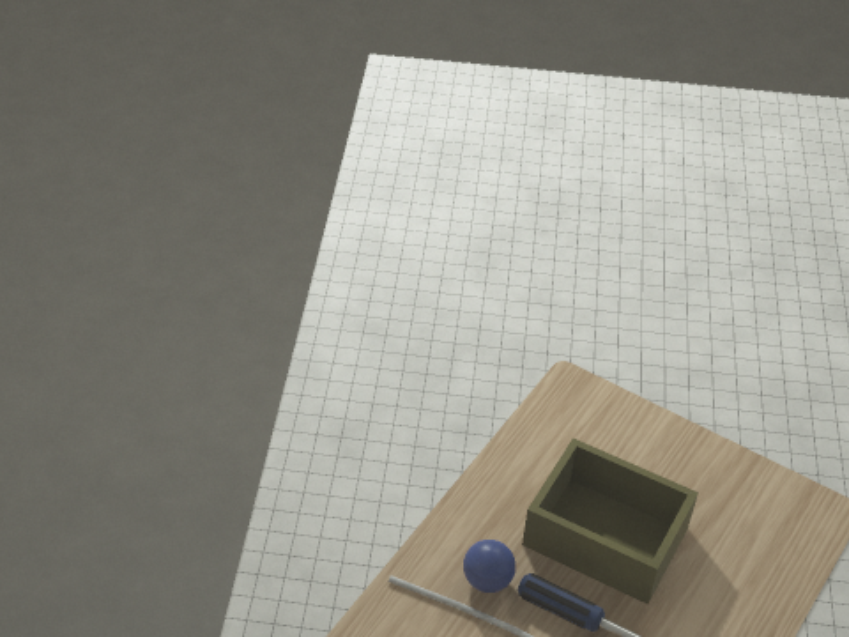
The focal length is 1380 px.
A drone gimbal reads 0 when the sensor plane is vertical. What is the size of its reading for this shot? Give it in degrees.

45°

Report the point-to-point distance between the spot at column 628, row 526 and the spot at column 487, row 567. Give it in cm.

14.8 centimetres

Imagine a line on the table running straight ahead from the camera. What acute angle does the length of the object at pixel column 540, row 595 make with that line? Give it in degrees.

63°

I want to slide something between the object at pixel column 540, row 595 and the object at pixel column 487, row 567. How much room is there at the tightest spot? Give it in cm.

0.6 centimetres

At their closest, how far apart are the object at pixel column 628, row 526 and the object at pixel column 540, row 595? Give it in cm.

3.0 centimetres

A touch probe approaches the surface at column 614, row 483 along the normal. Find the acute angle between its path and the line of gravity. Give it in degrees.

90°

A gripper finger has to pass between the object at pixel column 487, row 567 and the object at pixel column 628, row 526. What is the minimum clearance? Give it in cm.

2.7 centimetres

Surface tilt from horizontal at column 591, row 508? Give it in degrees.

0°

